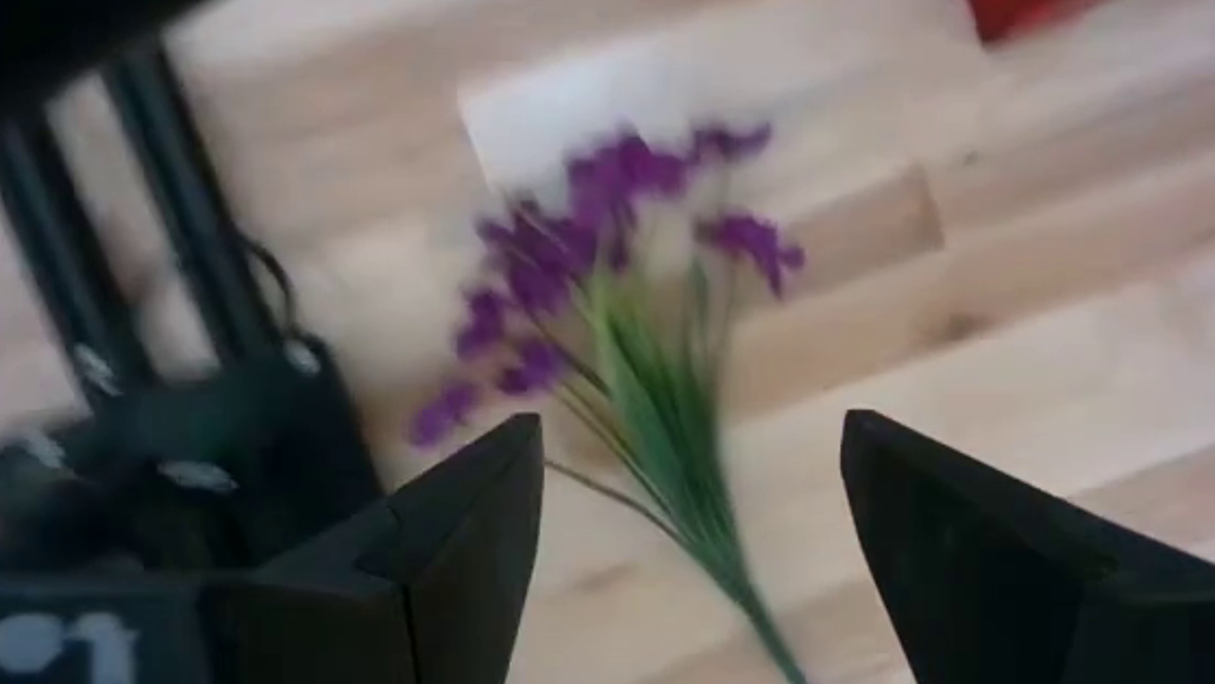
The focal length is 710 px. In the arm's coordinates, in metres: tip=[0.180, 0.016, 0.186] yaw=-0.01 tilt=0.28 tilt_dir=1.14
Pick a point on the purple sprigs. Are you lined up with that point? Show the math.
Purple sprigs: pixel (621, 312)
Where the gripper would land: (607, 322)
Error right in the image: about 0.007 m
Error up in the image: about 0.004 m
Image right, in the arm's axes = (cos(yaw), sin(yaw)) = (cos(-0.01), sin(-0.01)) = (1.000, -0.010)
Image up, in the arm's axes = (-sin(yaw), cos(yaw)) = (0.010, 1.000)
Move = error right * image right + error up * image up = 0.007 * (1.000, -0.010) + 0.004 * (0.010, 1.000) = (0.007, 0.004) m
Goal = tip + move = (0.180, 0.016) + (0.007, 0.004) = (0.187, 0.020) m
Length of the move = sqrt(0.007^2 + 0.004^2) = 0.008 m
Lined up (within 0.02 m)? 0.008 < 0.02, so yes
